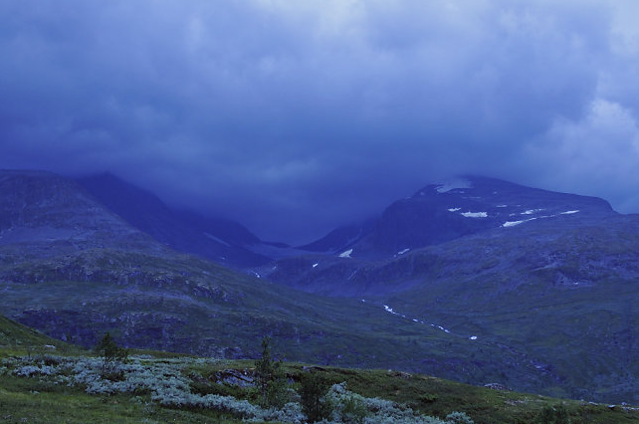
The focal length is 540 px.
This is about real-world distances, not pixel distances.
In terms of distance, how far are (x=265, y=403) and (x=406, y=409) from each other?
13157 millimetres

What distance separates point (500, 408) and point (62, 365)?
38.9 meters

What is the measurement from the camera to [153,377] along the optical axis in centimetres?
4219

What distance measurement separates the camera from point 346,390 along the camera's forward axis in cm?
5241

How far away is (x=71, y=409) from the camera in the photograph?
28.8 meters

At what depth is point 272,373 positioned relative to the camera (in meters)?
50.6

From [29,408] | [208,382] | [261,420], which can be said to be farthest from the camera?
[208,382]

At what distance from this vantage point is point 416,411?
1858 inches

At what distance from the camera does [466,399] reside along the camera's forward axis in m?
53.6

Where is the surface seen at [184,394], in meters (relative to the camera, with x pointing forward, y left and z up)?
(38.62, 9.58, -13.09)

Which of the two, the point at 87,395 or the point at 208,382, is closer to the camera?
the point at 87,395

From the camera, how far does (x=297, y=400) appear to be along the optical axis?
4392cm

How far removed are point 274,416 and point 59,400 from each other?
1378 centimetres

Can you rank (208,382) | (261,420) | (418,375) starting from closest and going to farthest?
(261,420), (208,382), (418,375)

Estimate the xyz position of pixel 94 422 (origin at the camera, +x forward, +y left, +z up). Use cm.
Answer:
(2558, 1059, -996)

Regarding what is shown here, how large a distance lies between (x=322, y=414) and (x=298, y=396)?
323 inches

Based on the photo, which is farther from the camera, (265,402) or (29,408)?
(265,402)

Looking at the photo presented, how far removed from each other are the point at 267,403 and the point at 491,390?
35811 millimetres

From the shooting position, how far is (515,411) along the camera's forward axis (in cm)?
5029

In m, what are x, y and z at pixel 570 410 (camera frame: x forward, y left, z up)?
(52.57, -24.59, -19.52)

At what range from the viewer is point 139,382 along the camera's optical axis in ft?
132

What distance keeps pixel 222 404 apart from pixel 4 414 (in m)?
16.1

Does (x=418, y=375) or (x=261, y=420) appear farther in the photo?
(x=418, y=375)
